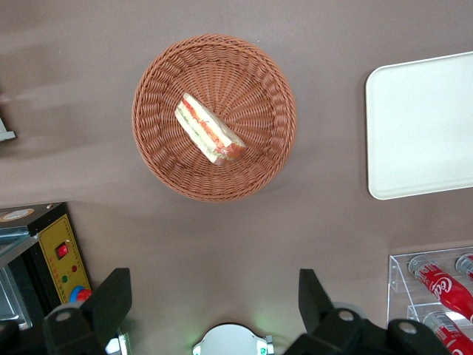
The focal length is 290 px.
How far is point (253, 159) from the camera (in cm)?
57.0
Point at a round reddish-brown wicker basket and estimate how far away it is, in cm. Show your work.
Pixel: (159, 148)
Edges: (160, 54), (267, 182)
Size in the image = sqrt((267 - 160)**2 + (182 - 54)**2) = 167 px
Actual size ~ 29.0 cm
Depth = focal length * actual size / size in the image = 290 * 29.0 / 167 = 50.4 cm
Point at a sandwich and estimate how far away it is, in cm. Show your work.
Pixel: (208, 129)
Edges: (195, 143), (218, 119)
Size in the image = sqrt((218 - 195)**2 + (143 - 119)**2) = 33 px
Actual size ~ 5.5 cm
Depth = focal length * actual size / size in the image = 290 * 5.5 / 33 = 48.3 cm
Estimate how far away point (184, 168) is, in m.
0.577
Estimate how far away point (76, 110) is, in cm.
55.8
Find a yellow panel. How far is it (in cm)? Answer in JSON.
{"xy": [63, 255], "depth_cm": 58.1}
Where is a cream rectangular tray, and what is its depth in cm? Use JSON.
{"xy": [421, 126], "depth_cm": 56.1}
